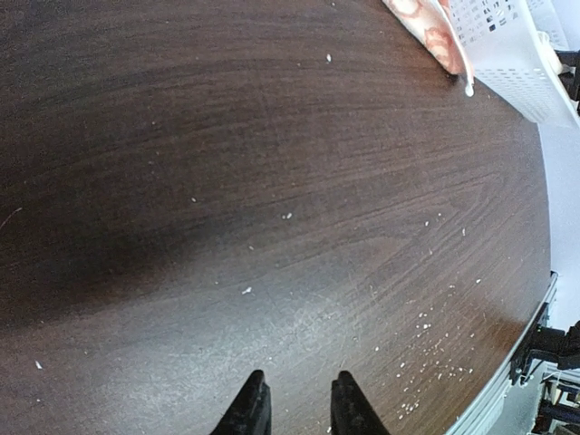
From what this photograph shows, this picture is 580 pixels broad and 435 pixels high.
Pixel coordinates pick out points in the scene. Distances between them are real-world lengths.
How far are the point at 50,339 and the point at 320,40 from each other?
240 millimetres

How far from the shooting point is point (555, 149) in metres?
0.435

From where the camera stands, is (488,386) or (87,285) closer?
(87,285)

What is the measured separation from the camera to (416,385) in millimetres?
245

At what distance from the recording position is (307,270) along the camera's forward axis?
18.0cm

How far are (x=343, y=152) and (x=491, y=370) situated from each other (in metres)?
0.386

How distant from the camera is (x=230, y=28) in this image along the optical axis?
15.1cm

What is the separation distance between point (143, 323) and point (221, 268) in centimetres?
5.0

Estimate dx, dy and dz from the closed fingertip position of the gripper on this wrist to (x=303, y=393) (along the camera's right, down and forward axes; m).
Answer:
(0.003, 0.057, 0.088)

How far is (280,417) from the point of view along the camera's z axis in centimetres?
17.3

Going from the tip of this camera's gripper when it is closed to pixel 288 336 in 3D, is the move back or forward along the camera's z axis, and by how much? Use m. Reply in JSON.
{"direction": "forward", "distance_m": 0.082}

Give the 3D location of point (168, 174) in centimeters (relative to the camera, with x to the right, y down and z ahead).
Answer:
(-6.3, -2.6, 13.9)

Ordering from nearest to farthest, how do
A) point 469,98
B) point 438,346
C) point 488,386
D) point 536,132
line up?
point 438,346
point 469,98
point 488,386
point 536,132

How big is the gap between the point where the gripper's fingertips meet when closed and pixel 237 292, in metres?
0.075

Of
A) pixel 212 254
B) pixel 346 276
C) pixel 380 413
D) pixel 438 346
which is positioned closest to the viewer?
pixel 212 254

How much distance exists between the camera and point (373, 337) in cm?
21.1

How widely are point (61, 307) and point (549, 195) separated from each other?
728mm

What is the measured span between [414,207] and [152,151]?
19.1cm

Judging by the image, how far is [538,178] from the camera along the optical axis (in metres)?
0.430

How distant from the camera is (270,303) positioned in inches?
6.63

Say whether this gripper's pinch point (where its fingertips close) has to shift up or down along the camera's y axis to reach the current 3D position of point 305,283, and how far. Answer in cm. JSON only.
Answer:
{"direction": "up", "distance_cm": 1.9}

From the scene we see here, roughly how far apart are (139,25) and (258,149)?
0.099m

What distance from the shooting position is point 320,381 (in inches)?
7.40

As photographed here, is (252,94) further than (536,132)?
No

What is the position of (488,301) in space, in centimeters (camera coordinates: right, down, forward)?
(23.4, 9.1, 31.5)

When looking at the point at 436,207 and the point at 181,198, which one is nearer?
the point at 181,198

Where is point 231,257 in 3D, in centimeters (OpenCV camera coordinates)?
(-3.5, 1.6, 15.7)
